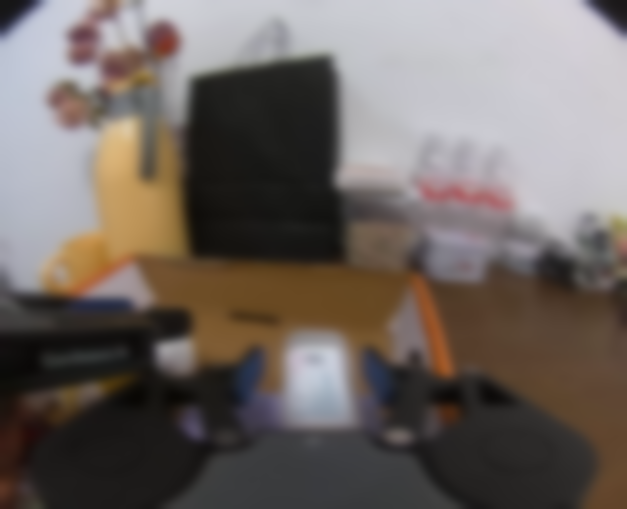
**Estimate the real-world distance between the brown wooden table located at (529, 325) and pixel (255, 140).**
47.2 cm

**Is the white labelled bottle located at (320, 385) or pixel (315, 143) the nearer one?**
the white labelled bottle located at (320, 385)

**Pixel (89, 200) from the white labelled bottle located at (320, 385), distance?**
86.0 cm

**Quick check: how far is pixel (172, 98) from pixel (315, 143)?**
37.7 cm

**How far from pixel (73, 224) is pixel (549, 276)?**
124.9 cm

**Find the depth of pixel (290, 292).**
29.6 cm

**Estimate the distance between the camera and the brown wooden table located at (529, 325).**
30.0 cm

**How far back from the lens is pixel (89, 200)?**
62.9 cm

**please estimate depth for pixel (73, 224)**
67.4 cm

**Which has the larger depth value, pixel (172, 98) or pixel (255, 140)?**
pixel (172, 98)

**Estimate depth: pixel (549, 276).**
42.7 cm

